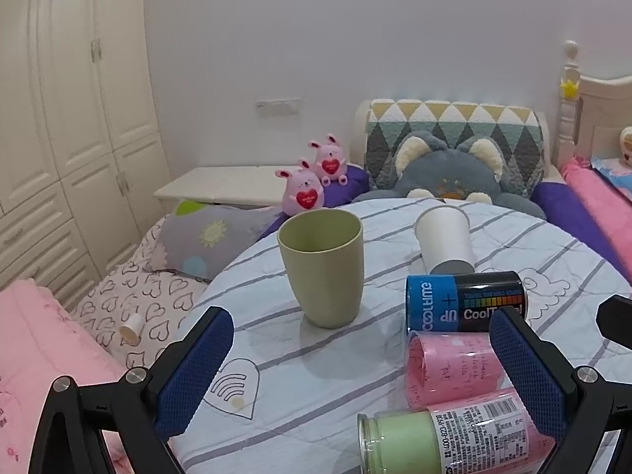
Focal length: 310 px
A person faces the camera. To push the white paper cup at (444, 242) toward the pale green cup at (322, 267), which way should they slide it, their right or left?
Answer:
Right
For someone opposite the camera, to bring the white paper cup at (444, 242) closer to the pale green cup at (322, 267), should I say move it to your right or left?
Answer:
Right
